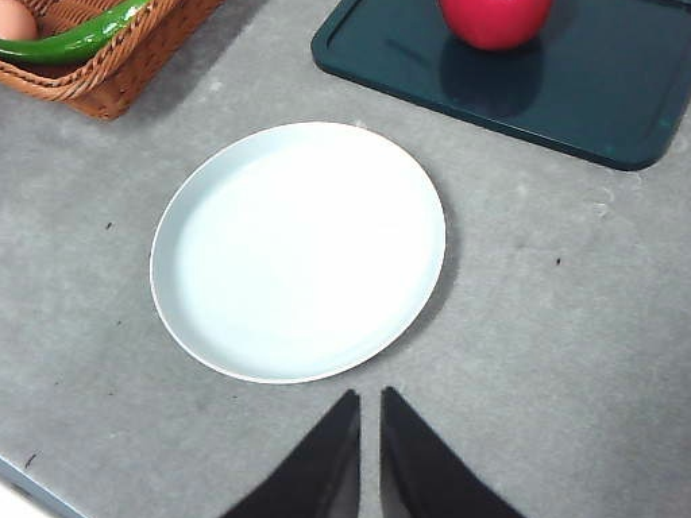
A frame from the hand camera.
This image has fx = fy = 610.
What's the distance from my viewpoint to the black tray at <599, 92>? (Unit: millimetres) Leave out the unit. 415
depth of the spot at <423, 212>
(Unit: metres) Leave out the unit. 0.384
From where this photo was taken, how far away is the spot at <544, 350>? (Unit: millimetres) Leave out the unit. 339
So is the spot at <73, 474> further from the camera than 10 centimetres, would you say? Yep
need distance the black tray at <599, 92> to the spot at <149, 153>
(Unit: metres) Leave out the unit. 0.324
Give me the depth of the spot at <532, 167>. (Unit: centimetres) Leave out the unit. 39.9
